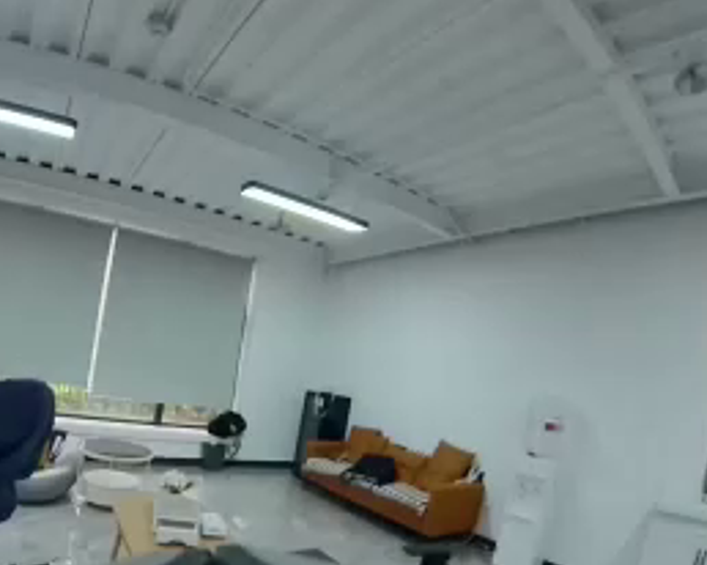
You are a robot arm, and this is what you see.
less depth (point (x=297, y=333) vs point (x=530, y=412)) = Point (x=530, y=412)
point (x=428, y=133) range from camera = 2.78 meters
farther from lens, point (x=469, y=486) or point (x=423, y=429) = Point (x=423, y=429)
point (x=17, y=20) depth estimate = 1.53 meters
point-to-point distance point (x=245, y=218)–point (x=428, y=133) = 2.40 meters
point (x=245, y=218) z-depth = 4.49 meters
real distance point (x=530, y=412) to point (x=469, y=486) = 0.77 meters
